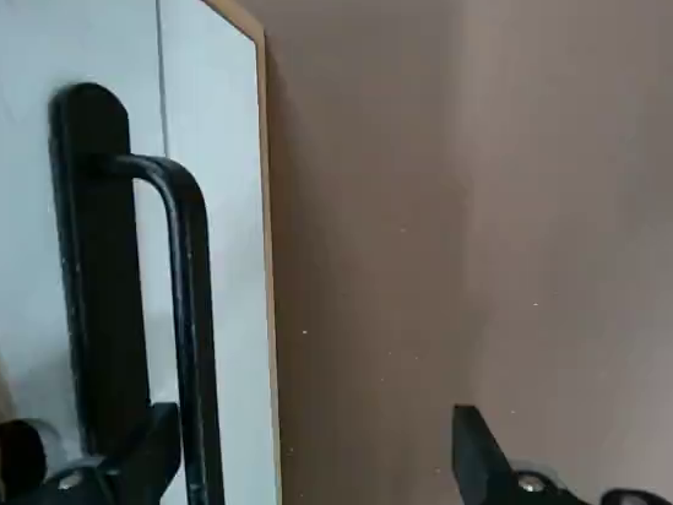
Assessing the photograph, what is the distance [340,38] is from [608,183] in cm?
16.9

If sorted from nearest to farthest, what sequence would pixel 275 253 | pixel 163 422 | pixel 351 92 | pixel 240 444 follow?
1. pixel 163 422
2. pixel 240 444
3. pixel 351 92
4. pixel 275 253

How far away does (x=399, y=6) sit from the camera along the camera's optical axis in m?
0.265

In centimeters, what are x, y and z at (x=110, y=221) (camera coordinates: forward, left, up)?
(14.4, 6.8, 0.9)

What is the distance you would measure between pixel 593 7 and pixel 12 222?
27.4 cm

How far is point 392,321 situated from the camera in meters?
0.287

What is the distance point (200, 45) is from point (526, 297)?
8.30 inches

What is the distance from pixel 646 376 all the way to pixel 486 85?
18.4 cm

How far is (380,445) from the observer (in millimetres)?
300

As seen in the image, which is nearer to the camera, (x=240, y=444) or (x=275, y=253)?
(x=240, y=444)

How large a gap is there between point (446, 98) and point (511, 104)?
3.5cm

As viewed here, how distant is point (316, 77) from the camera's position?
278 millimetres

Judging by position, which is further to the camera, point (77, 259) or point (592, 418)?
point (592, 418)

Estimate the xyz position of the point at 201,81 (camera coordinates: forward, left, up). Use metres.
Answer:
(0.207, 0.058, 0.074)

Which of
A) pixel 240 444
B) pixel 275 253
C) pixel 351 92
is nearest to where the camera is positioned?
pixel 240 444

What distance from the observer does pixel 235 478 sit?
243 millimetres

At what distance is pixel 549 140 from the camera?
0.254 meters

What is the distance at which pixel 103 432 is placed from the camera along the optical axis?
140 millimetres

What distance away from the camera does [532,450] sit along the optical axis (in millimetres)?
277

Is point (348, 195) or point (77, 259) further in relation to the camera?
point (348, 195)

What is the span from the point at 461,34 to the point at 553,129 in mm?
72

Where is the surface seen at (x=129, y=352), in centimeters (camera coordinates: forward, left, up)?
(15.0, 6.5, -3.2)

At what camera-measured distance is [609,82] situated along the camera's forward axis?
0.245 m
